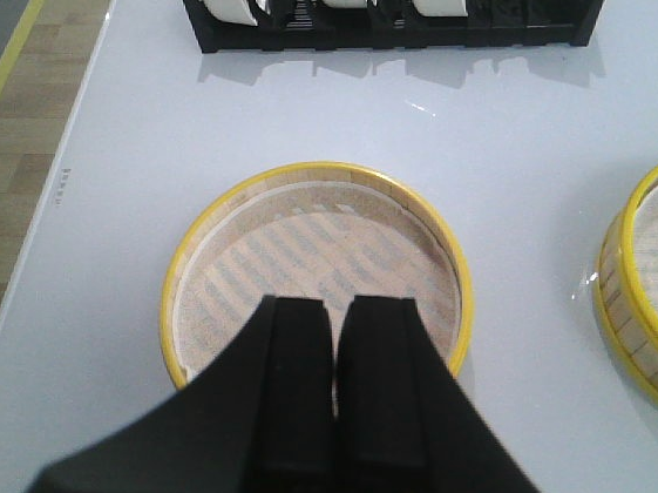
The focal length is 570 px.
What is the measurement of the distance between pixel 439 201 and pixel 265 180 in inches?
6.10

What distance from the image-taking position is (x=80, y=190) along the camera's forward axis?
545 millimetres

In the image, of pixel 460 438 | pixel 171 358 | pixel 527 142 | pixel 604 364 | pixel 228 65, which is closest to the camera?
pixel 460 438

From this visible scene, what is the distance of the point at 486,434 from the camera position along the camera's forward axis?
7.8 cm

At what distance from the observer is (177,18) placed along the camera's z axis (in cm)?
64.7

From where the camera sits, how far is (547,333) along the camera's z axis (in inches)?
17.28

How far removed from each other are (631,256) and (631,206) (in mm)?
43

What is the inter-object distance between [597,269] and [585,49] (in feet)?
0.82

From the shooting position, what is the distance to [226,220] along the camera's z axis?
18.33 inches

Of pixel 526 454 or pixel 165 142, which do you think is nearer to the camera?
pixel 526 454

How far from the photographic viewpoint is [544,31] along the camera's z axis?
0.56 metres

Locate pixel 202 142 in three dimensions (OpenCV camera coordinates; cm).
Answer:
(-12.4, -10.2, 56.0)

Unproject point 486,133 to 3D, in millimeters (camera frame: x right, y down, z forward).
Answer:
(147, -106, 532)

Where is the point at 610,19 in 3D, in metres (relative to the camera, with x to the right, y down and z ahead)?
(0.292, -0.235, 0.583)

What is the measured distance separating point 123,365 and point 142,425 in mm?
419

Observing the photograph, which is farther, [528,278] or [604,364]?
[528,278]

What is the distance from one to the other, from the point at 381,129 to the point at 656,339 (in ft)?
0.96

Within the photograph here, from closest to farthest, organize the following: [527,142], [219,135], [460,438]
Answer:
[460,438] < [527,142] < [219,135]

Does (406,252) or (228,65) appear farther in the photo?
(228,65)

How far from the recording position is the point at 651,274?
1.377ft

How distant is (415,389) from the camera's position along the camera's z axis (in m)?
0.09

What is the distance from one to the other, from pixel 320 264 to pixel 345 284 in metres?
0.03

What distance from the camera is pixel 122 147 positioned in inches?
22.29
